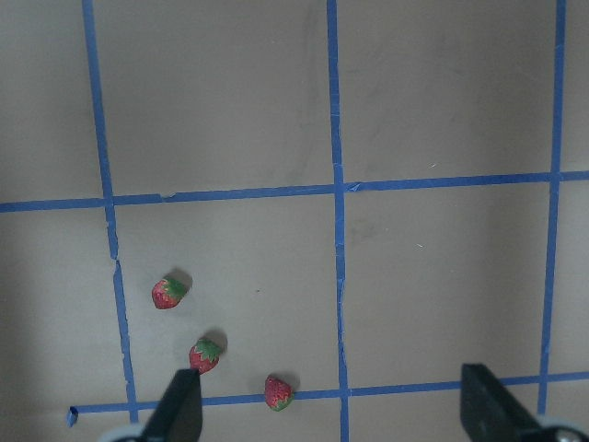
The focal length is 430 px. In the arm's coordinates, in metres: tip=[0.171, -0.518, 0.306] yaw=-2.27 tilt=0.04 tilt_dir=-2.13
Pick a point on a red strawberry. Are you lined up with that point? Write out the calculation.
Red strawberry: at (279, 393)
Where the gripper would land: (298, 248)
Offset right in the picture ≈ -0.025 m
Offset up in the picture ≈ -0.155 m
Picture right, in the arm's axes = (cos(yaw), sin(yaw)) = (cos(-2.27), sin(-2.27)) = (-0.644, -0.765)
Picture up, in the arm's axes = (-sin(yaw), cos(yaw)) = (0.765, -0.644)
Move = offset right · picture right + offset up · picture up = -0.025 · (-0.644, -0.765) + (-0.155) · (0.765, -0.644) = (-0.102, 0.119) m
New position = tip + move = (0.171, -0.518) + (-0.102, 0.119) = (0.069, -0.399) m
Distance to move = √((-0.102)² + 0.119²) = 0.157 m
Lined up (within 0.02 m)? 0.157 ≥ 0.02, so no
